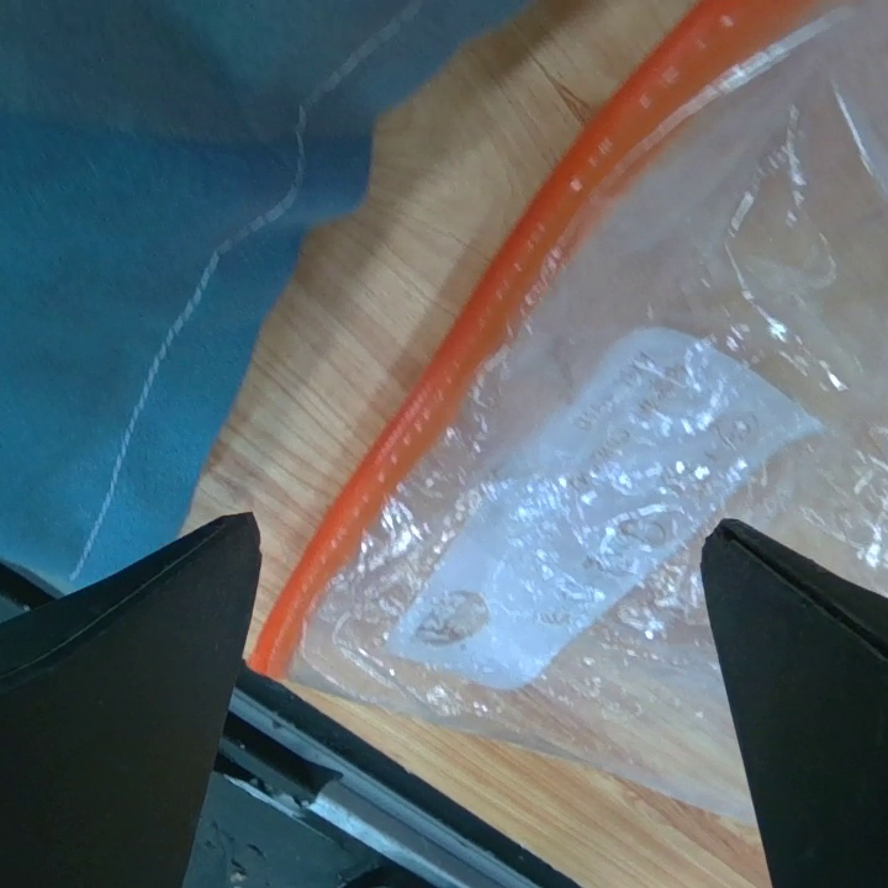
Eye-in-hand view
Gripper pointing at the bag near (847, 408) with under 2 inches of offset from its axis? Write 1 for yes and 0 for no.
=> 0
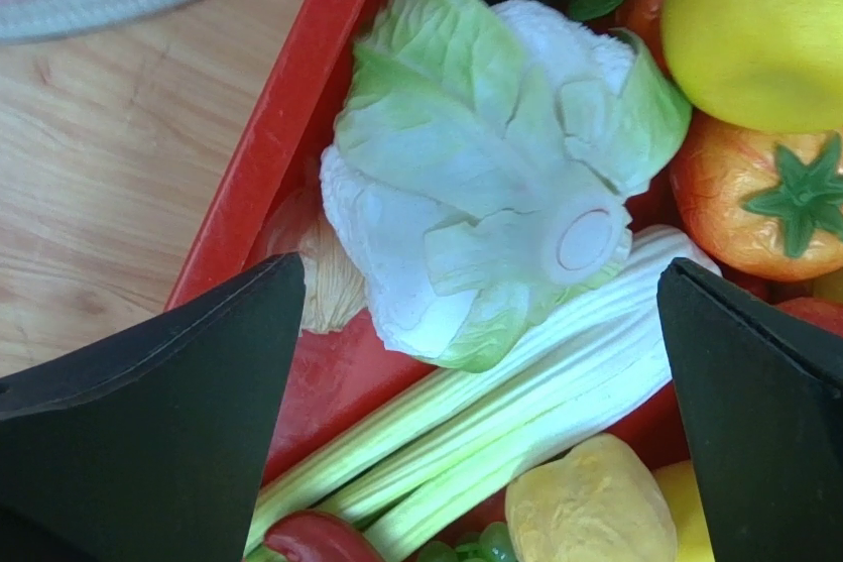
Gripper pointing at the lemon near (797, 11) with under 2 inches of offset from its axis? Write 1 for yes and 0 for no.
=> 0
